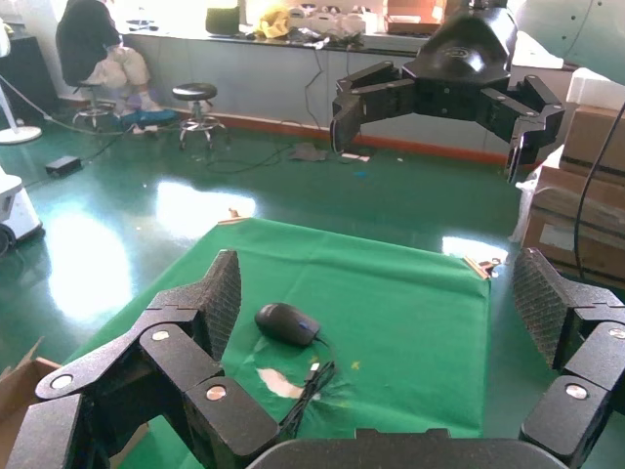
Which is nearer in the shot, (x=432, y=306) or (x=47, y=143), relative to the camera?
(x=432, y=306)

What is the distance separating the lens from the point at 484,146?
10.795ft

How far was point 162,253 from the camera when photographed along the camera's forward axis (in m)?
2.61

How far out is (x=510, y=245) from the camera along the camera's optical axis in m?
2.37

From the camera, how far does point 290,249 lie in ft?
2.93

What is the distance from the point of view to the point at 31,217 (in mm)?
2834

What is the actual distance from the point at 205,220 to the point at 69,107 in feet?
9.68

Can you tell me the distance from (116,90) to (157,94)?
1.209 feet

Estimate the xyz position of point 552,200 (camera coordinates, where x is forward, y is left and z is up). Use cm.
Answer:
(193.0, -114.6, 16.1)

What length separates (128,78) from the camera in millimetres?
4237

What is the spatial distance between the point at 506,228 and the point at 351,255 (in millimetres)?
2002

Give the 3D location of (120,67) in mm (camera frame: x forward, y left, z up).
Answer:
(4137, 1775, 1552)

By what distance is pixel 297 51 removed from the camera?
3.68 metres

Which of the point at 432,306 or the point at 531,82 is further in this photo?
the point at 432,306

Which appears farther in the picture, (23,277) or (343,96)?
(23,277)

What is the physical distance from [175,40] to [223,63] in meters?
0.51

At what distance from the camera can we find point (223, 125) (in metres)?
4.24
